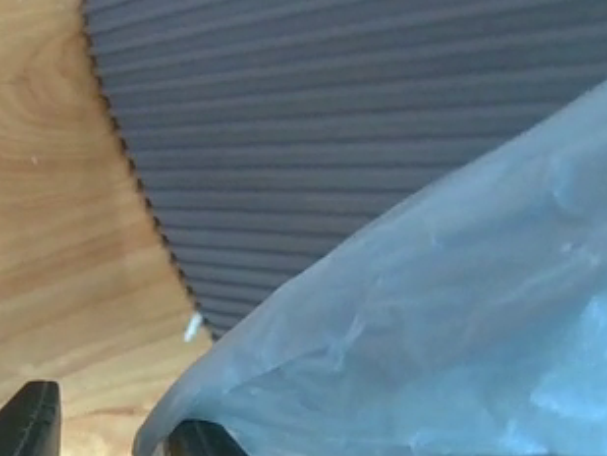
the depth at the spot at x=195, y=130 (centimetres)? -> 18
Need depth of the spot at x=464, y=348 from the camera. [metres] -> 0.13
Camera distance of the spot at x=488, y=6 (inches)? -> 6
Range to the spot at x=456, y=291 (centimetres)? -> 13
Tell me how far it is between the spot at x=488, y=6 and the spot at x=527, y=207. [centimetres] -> 3
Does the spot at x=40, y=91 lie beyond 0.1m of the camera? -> Yes
